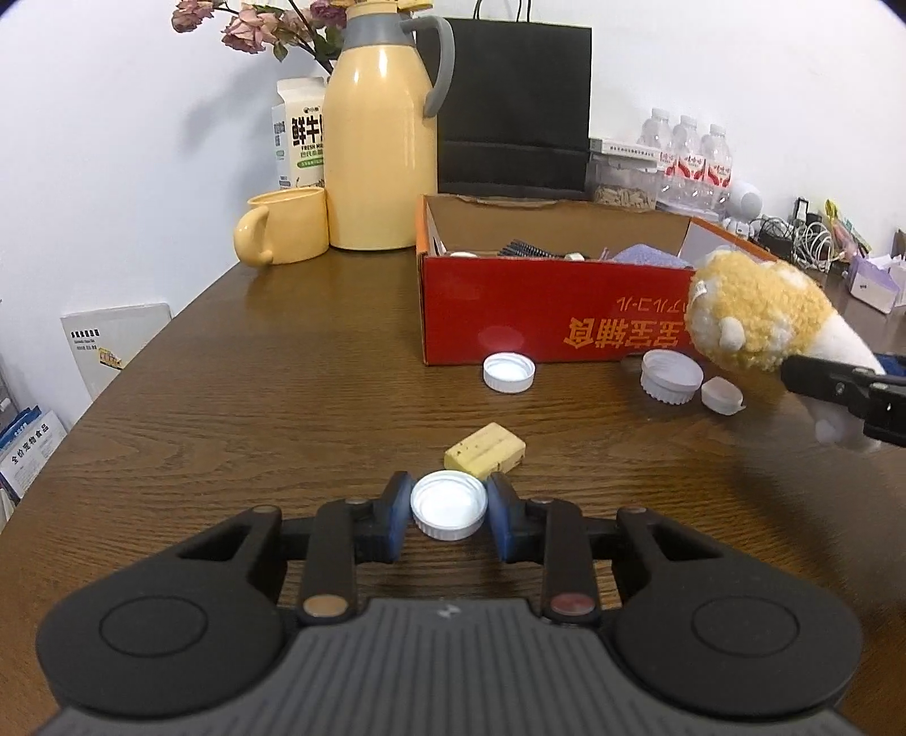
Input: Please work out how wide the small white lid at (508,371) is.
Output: 3.0 cm
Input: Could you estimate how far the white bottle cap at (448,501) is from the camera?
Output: 15.6 cm
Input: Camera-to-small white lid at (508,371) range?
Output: 24.1 cm
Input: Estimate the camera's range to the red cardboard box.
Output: 24.1 cm
